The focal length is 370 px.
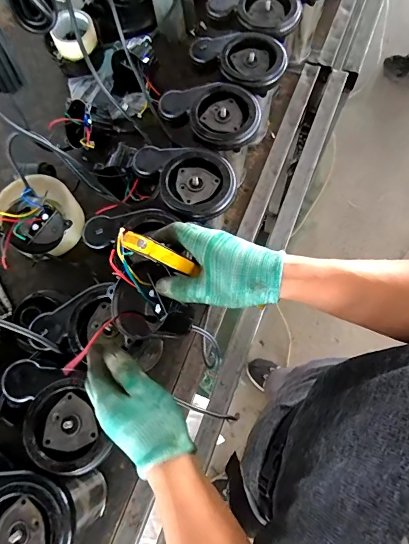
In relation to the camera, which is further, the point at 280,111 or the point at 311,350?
the point at 311,350

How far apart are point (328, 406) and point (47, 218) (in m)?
0.52

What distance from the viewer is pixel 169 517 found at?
12.68 inches

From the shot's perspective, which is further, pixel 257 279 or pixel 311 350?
pixel 311 350

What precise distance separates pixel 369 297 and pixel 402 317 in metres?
0.04

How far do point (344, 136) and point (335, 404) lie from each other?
1.78 metres

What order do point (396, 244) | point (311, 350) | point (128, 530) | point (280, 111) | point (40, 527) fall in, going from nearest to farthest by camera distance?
point (40, 527)
point (128, 530)
point (280, 111)
point (311, 350)
point (396, 244)

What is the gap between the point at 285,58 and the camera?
2.086ft

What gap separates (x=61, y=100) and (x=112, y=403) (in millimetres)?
758

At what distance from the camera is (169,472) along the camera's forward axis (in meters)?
0.34

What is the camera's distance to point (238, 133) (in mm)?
596

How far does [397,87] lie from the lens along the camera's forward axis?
1748mm

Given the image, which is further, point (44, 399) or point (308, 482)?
point (44, 399)

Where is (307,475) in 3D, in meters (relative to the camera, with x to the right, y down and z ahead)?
(0.094, 0.187, 0.337)

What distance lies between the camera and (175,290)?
0.39m

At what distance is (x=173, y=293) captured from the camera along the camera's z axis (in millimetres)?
388

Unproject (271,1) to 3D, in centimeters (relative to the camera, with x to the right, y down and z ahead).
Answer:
(12.0, -48.4, 66.0)

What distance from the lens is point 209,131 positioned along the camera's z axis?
1.948 feet

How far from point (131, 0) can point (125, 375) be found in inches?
34.16

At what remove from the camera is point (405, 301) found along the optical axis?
37.2cm

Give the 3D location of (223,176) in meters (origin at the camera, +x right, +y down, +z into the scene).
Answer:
(0.029, -0.147, 0.564)

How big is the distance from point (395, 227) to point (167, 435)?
1532mm

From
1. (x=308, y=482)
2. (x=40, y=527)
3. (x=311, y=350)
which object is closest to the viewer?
(x=308, y=482)
